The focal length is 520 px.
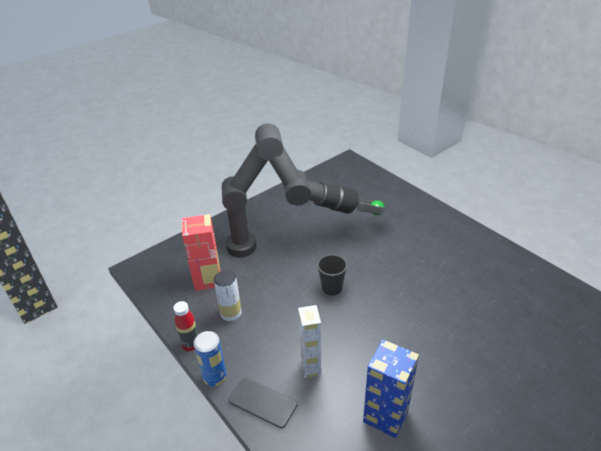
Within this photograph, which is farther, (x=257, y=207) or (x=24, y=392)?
(x=24, y=392)

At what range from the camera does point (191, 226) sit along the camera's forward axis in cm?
128.3

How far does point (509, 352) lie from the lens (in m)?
1.204

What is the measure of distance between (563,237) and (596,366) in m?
1.641

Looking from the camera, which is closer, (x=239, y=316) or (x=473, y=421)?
(x=473, y=421)

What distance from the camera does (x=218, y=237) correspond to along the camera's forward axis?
1.546 meters

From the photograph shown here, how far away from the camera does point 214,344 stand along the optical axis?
1.083m

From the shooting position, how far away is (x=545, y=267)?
140.9 cm

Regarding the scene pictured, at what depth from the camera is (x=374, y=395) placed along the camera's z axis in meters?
1.001

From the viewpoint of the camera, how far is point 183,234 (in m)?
1.260

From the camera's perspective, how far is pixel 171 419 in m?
1.943

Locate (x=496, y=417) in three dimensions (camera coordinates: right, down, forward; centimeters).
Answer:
(40.7, 39.9, 108.1)

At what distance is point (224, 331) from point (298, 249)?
34.1 centimetres

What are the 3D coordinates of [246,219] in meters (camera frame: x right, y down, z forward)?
(-0.150, -0.018, 1.427)

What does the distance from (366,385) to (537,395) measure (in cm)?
40.6

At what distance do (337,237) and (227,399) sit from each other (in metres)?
0.588

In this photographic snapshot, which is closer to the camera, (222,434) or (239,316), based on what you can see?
(239,316)
